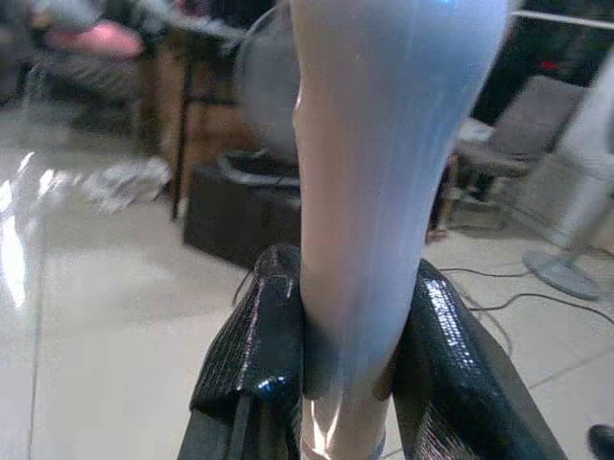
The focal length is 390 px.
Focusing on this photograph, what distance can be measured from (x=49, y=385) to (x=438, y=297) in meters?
0.976

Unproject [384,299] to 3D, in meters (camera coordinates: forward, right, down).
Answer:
(0.062, 0.012, 0.011)

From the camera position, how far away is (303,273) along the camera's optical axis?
2.64 inches

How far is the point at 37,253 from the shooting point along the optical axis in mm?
1070

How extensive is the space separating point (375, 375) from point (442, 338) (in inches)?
0.66

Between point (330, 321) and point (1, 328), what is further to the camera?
point (1, 328)

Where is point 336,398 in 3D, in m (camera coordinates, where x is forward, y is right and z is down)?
(0.075, 0.005, 0.032)

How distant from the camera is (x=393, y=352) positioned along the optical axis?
7.0cm

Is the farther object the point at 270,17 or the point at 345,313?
the point at 270,17

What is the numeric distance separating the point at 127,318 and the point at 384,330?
3.400 feet

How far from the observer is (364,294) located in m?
0.062

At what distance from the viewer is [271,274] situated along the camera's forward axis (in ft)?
0.229

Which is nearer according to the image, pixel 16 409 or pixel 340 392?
pixel 340 392

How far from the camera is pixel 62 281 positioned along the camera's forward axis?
101.3cm

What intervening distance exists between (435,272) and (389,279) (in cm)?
1.8

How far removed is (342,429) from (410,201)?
53mm

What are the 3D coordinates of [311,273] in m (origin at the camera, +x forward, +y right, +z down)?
(0.064, 0.000, 0.007)

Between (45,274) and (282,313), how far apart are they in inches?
46.48

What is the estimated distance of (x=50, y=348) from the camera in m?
0.863

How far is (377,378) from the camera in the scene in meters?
0.072

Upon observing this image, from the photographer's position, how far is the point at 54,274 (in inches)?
40.28
